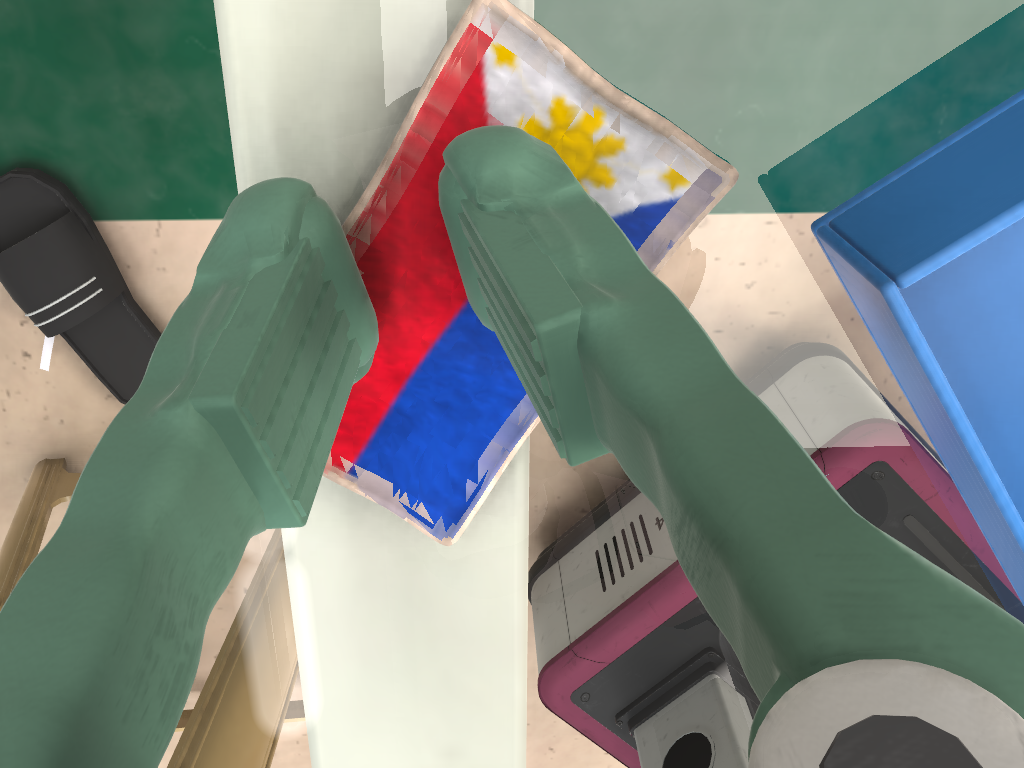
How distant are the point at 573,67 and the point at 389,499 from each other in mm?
74

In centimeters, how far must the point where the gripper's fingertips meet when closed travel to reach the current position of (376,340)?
1.4

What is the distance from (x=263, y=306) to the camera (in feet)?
0.360

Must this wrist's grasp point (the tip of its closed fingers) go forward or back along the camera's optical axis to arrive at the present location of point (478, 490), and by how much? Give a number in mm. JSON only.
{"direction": "forward", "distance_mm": 23}

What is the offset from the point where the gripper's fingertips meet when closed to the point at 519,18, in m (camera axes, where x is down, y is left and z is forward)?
(-0.029, -0.016, -0.009)

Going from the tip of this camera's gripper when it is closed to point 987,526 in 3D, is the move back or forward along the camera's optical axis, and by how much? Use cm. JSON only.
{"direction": "forward", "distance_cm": 2.1}

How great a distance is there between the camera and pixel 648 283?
0.100 metres

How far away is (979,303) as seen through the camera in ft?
0.475

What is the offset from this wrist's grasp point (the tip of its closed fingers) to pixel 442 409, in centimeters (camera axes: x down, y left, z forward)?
(2.4, -0.4, 1.7)

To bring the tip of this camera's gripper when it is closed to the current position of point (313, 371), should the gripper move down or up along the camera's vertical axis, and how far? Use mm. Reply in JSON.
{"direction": "down", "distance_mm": 18}

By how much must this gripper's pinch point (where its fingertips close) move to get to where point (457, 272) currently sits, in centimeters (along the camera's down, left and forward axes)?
(0.3, -0.7, 0.7)

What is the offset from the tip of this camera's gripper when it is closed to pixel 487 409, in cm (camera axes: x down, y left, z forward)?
(2.4, -1.1, 1.7)

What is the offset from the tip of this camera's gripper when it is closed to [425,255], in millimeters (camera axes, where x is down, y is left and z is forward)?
(1, -2, 6)

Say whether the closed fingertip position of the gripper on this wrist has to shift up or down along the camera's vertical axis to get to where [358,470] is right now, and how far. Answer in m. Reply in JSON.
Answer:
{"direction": "down", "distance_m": 0.034}

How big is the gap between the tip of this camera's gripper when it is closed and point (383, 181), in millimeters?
10

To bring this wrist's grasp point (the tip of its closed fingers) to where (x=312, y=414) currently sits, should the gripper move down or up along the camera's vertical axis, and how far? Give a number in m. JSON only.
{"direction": "down", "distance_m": 0.023}

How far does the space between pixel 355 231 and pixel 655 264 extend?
0.044m

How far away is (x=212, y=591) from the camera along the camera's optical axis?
0.330 feet

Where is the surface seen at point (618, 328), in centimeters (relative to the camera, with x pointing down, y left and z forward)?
(-0.6, -1.1, 9.5)

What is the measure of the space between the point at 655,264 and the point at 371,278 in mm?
42
